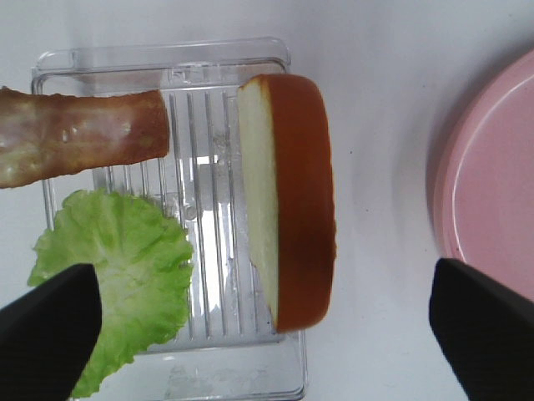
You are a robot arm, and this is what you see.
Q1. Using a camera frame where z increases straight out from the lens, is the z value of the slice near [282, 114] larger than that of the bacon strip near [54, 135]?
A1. No

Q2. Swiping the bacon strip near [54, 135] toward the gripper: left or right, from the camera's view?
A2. Right

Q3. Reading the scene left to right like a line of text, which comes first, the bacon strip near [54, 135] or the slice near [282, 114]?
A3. The bacon strip

